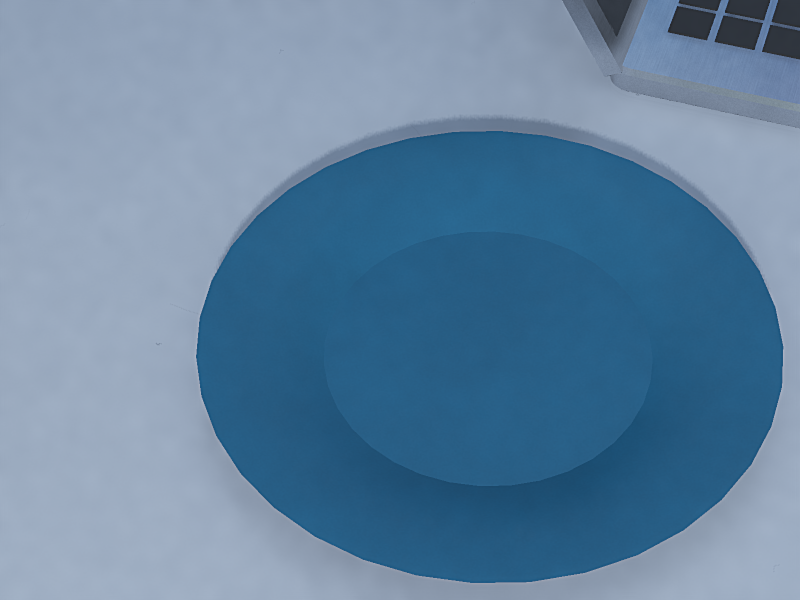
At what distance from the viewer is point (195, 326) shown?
60.4 cm

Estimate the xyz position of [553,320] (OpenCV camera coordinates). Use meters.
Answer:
(0.054, 0.007, 0.597)

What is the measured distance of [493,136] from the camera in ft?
2.11

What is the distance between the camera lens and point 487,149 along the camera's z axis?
64.1 cm

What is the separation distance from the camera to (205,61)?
69.6 cm

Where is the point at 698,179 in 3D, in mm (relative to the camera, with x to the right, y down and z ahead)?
(113, -46, 647)

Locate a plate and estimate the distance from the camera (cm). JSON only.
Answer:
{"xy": [489, 357], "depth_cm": 58.7}

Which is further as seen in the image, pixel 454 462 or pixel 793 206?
pixel 793 206

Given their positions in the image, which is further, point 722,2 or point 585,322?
point 722,2

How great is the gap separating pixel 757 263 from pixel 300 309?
0.545 feet

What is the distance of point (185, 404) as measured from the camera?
581 mm

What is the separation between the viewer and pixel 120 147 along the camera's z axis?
664 mm

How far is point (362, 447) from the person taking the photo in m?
0.56

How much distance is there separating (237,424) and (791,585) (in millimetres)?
183

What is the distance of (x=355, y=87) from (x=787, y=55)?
0.17 meters

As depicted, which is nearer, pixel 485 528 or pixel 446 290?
pixel 485 528

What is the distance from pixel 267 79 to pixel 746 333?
0.740 ft

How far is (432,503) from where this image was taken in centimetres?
54.1
